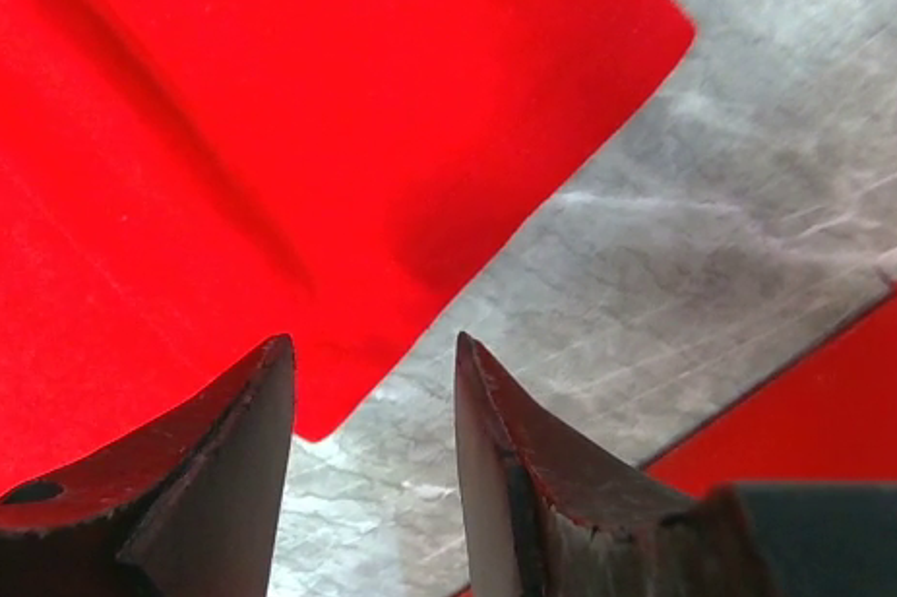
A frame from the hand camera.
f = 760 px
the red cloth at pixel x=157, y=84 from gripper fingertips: 3 inches.
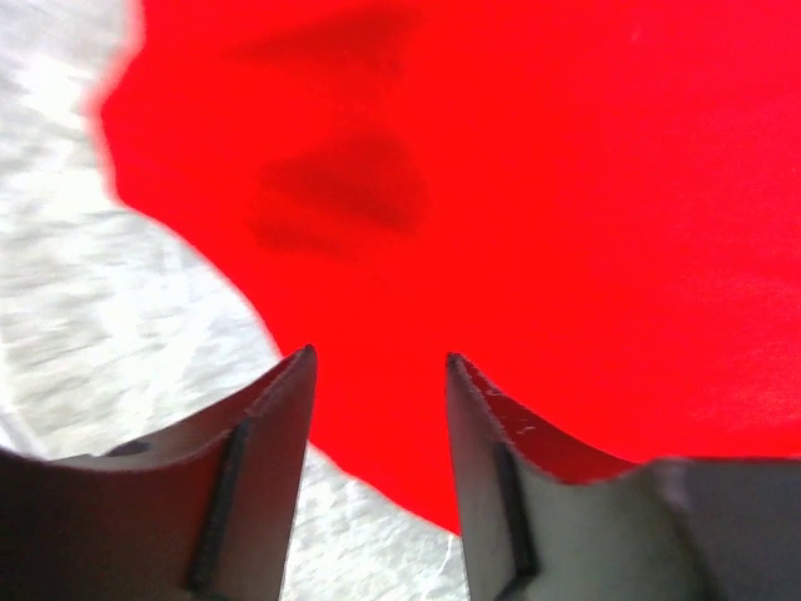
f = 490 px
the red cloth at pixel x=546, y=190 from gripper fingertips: 5 inches.
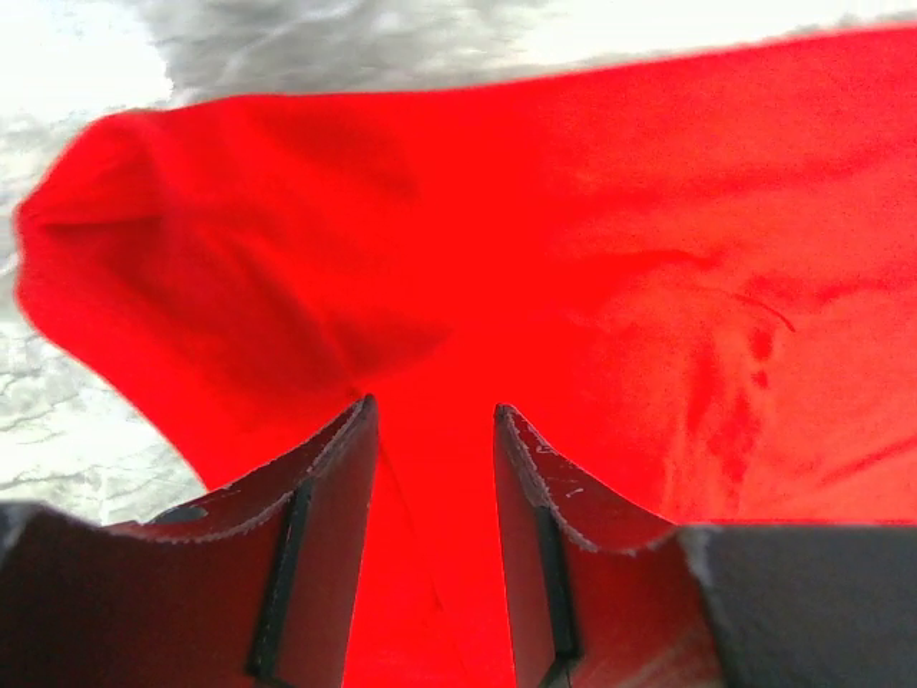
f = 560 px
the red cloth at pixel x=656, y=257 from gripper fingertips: 5 inches.
